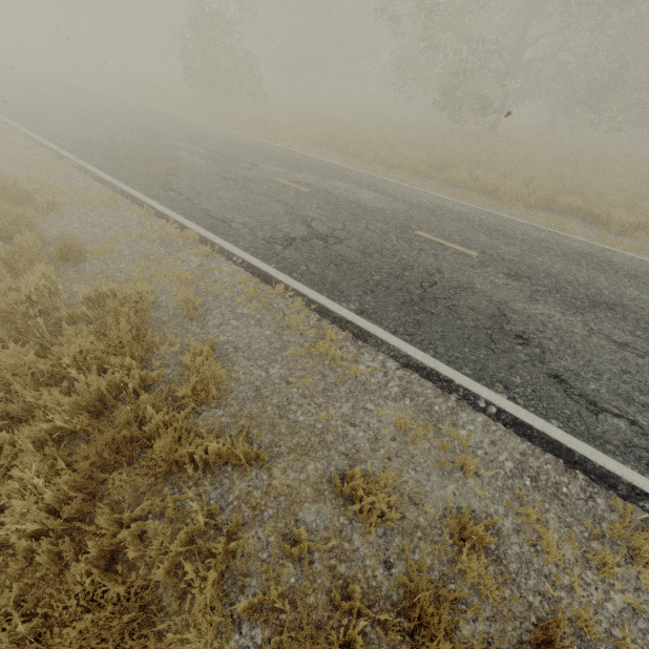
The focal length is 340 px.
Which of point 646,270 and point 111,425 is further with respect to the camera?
point 646,270

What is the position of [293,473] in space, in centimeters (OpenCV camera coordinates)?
(-32, 154, 346)

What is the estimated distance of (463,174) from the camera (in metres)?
12.3

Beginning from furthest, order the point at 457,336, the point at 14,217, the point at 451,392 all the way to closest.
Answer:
1. the point at 14,217
2. the point at 457,336
3. the point at 451,392

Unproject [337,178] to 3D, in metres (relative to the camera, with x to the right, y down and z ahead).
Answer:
(0.42, -4.77, 10.99)

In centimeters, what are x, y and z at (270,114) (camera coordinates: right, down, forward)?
(-293, -1133, 1830)

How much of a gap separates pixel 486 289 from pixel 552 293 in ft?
4.15

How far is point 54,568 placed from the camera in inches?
109

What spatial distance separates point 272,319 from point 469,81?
1845 cm

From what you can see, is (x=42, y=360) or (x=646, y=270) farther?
(x=646, y=270)

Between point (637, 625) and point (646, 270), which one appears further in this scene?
point (646, 270)

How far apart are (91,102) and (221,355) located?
2084 cm

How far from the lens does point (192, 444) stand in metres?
3.35

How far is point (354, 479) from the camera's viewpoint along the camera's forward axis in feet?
10.7

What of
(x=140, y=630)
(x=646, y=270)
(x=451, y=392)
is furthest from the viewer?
(x=646, y=270)

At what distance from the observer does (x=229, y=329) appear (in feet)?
16.8

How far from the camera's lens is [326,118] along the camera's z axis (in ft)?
70.6

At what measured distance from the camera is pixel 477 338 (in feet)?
16.8

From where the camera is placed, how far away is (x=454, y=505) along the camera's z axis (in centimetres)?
334

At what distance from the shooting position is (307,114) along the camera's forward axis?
20420 mm

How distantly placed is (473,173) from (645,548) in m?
12.4

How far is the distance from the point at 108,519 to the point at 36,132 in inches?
615
